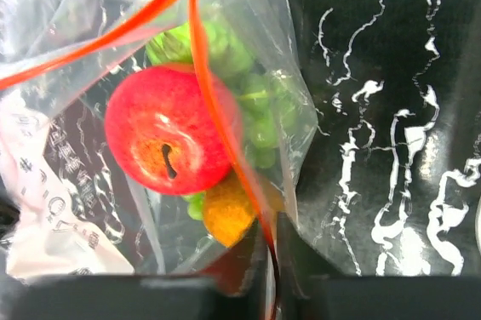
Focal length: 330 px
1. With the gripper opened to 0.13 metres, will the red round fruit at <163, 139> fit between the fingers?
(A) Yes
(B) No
A
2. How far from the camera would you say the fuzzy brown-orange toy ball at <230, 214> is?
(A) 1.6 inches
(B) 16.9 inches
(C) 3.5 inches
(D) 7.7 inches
D
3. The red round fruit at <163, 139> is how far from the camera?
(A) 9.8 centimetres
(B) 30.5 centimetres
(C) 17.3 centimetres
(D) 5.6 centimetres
C
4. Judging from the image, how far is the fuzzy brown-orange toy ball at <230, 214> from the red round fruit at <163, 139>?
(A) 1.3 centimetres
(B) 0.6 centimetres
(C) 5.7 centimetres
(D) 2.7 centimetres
C
